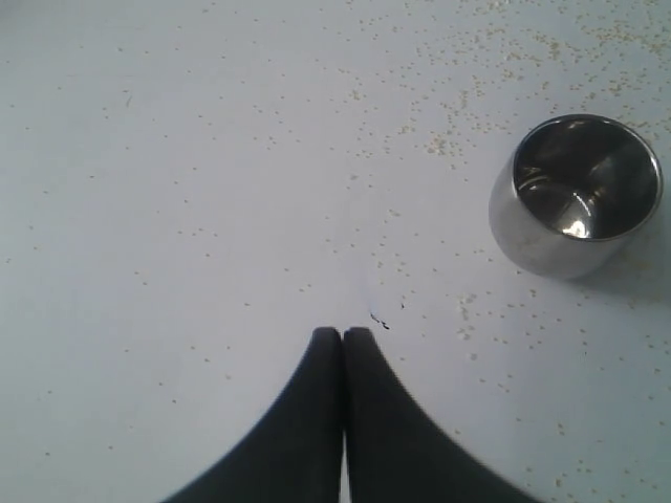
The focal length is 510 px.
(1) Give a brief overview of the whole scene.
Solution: A shiny metal cup stands on a pale surface sprinkled with small tan grains. A dark gripper reaches in from the bottom of the picture, and there is a small dark mark on the surface just above its tip.
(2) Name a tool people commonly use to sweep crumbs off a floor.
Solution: A broom
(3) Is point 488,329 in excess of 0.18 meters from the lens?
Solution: Yes
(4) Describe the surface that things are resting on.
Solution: It is a smooth, pale white or light grey surface with small crumbs or grains scattered over it.
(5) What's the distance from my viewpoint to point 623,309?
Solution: 0.297 meters
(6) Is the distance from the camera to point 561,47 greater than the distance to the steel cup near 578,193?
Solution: Yes
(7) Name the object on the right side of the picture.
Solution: It is a shiny, round metal cup with an open top.
